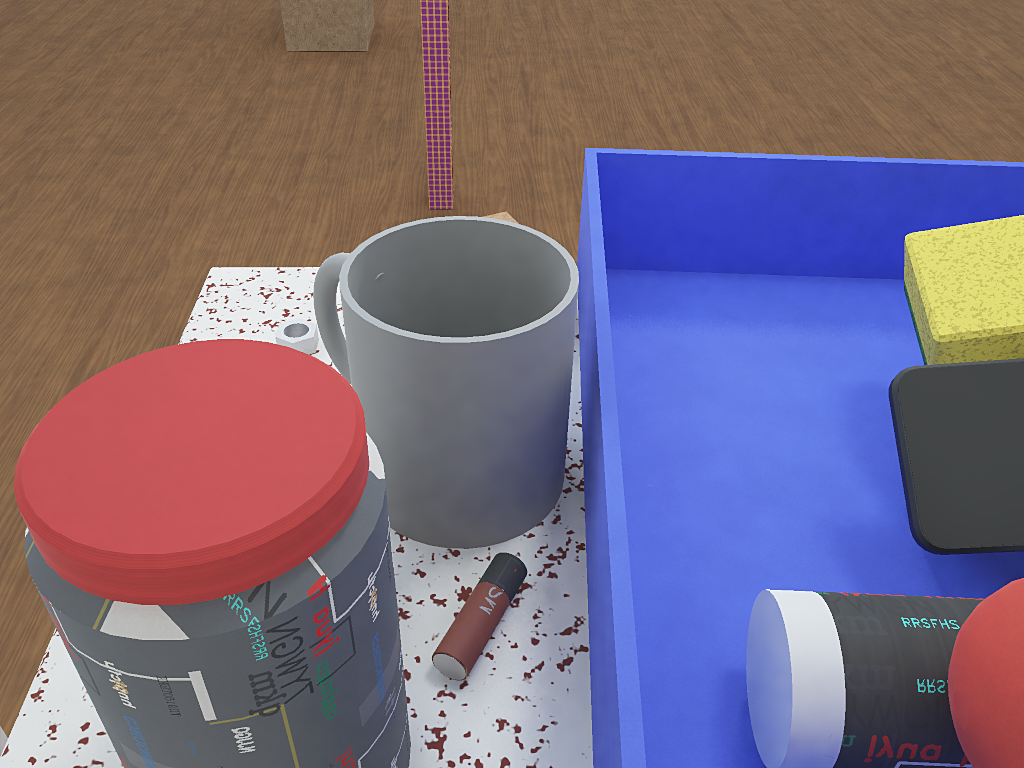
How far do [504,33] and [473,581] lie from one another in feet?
8.906

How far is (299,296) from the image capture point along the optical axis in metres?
0.504

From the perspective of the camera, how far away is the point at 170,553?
173mm

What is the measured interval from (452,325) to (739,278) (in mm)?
205

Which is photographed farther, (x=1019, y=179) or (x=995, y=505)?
(x=1019, y=179)

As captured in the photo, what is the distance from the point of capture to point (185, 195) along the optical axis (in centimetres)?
191.2

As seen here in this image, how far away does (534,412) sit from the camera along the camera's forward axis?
1.084 ft

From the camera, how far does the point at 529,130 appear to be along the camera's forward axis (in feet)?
7.263

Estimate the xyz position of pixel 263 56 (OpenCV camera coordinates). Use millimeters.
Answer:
(-718, -946, 2596)

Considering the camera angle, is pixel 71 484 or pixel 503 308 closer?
pixel 71 484

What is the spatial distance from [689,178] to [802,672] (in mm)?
303

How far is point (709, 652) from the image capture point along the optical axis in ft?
1.056

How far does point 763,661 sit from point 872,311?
0.894 ft

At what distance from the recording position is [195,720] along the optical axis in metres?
0.199

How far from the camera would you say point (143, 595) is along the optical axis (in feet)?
0.582

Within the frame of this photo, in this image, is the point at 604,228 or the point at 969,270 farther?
the point at 604,228

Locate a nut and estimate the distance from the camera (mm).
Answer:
(298, 335), 470 mm

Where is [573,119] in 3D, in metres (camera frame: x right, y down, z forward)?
(0.155, -0.669, 2.273)

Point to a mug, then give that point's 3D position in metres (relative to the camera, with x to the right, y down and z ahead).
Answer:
(458, 396), at (-0.019, 0.004, 0.312)
